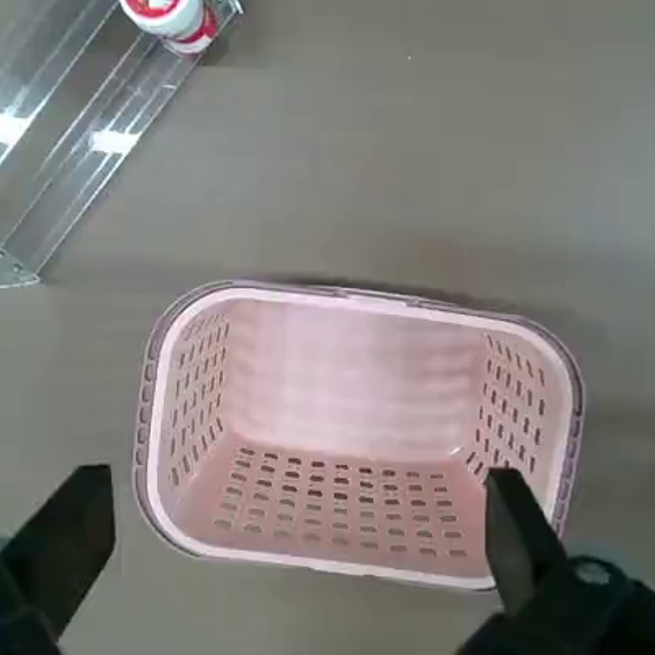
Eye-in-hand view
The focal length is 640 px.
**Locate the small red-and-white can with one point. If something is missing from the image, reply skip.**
column 162, row 2

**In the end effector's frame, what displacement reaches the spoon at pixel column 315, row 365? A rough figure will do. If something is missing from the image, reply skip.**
skip

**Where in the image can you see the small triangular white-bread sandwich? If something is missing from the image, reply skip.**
skip

